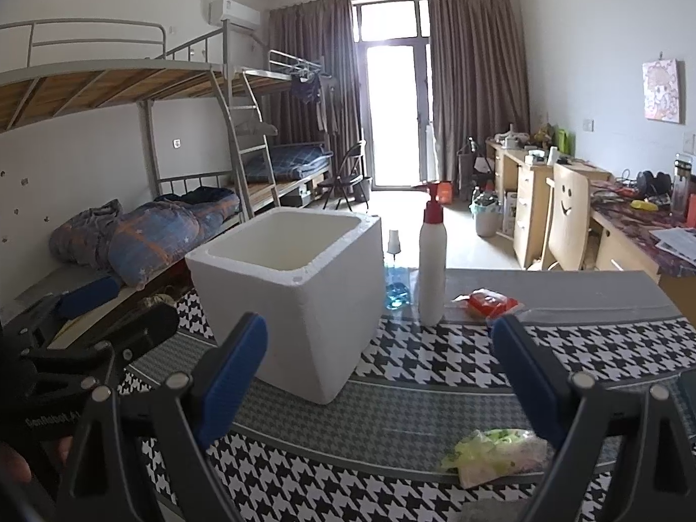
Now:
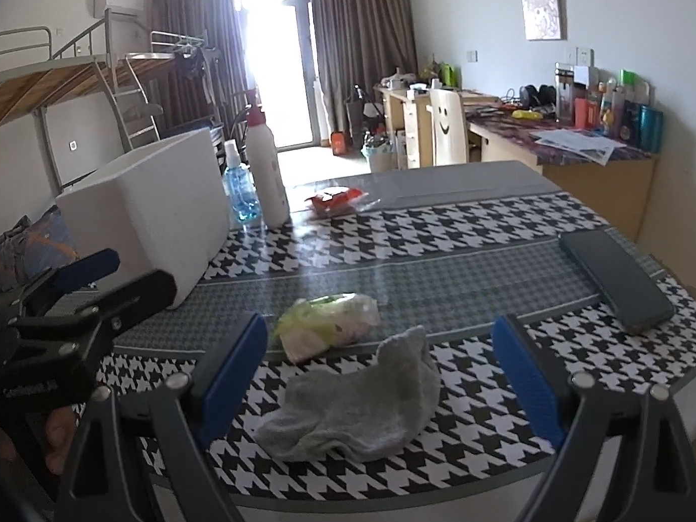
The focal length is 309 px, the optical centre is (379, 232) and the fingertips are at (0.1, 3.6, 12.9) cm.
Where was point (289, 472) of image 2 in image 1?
out of view
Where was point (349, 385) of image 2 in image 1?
[512, 512]
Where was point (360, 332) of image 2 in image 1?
[527, 466]
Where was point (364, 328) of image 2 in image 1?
[532, 463]
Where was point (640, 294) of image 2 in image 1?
out of view
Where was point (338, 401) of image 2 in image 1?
out of view
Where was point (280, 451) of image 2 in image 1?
out of view
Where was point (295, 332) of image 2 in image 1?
[476, 466]
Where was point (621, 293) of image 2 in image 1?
out of view
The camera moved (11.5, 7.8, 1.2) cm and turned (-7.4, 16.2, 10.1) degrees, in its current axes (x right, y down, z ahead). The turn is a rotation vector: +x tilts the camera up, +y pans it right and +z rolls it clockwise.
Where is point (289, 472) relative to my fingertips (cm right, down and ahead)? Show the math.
In image 1: out of view, so can't triangulate
Estimated depth ≈ 14.1 cm
Right of the camera ≈ -5.6 cm
Down from the camera ≈ 14.8 cm
Offset = (right, down, depth) − fingertips = (-5.6, 14.8, 14.1) − (0.1, 3.6, 12.9) = (-5.7, 11.2, 1.2) cm
Between the fingers? no
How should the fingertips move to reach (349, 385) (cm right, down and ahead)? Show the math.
In image 1: (512, 512)
Lens distortion: too large to triangulate
Estimated depth ≈ 19.6 cm
Right of the camera ≈ -2.1 cm
Down from the camera ≈ 10.6 cm
Offset = (right, down, depth) − fingertips = (-2.1, 10.6, 19.6) − (0.1, 3.6, 12.9) = (-2.2, 7.0, 6.7) cm
Between the fingers? no
